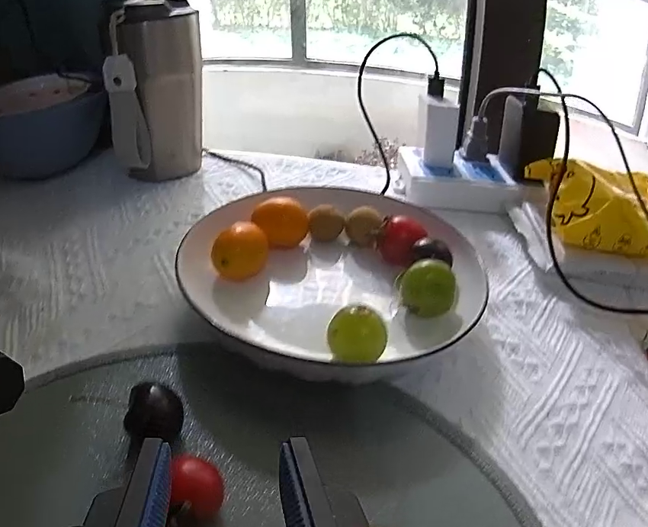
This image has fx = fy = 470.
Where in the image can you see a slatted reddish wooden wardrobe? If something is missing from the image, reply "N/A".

N/A

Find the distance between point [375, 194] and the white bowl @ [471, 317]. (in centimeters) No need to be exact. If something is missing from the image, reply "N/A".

13 cm

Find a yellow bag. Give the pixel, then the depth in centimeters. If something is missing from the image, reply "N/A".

[611, 210], 29 cm

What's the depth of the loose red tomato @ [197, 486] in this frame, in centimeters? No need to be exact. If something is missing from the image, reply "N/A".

15 cm

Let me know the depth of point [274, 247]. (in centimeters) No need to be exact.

30 cm

